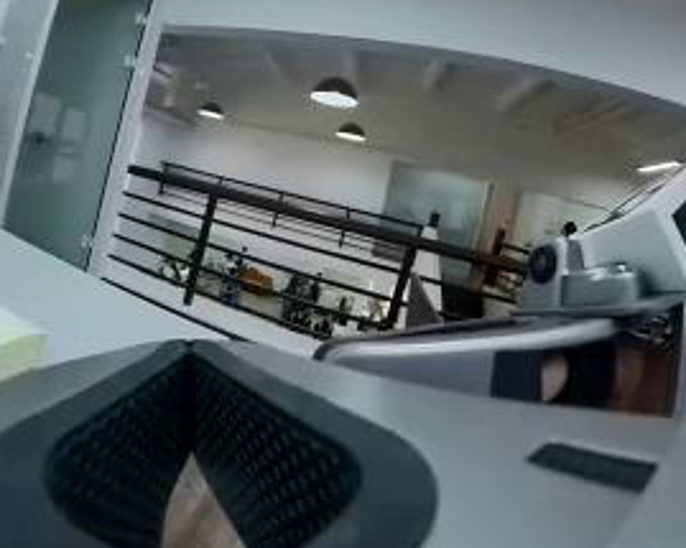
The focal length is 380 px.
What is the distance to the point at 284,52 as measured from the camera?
4484 millimetres

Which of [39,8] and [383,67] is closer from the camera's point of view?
[39,8]

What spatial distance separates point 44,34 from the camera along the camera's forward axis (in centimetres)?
124.7

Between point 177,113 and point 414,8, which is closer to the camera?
point 414,8

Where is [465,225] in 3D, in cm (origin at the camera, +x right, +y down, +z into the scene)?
(202.9, -73.0, 670.7)

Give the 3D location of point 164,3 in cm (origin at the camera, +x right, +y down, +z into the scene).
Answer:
(-117.8, -194.8, 211.0)

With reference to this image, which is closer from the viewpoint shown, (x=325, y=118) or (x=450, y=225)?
(x=325, y=118)

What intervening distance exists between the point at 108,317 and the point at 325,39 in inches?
87.37

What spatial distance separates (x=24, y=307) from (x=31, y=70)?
5.065 ft

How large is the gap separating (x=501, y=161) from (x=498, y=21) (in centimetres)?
408.0

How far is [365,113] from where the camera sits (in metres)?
5.627

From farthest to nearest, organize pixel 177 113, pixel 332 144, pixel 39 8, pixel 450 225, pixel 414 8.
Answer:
pixel 450 225 > pixel 332 144 > pixel 177 113 > pixel 414 8 > pixel 39 8

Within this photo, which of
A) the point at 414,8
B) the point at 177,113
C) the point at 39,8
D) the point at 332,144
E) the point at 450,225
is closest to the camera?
the point at 39,8

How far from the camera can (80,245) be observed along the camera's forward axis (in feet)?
7.646

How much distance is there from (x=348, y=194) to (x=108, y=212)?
155.68 inches

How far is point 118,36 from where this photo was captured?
1887 millimetres

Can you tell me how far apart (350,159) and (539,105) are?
304.6 centimetres

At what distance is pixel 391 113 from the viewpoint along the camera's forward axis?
18.533 ft

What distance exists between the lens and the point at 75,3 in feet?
4.674

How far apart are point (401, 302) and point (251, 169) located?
3950mm

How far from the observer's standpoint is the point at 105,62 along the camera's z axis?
1.888 m

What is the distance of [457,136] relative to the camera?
5790mm

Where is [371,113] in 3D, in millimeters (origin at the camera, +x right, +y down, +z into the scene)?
(524, -2335, 5626)
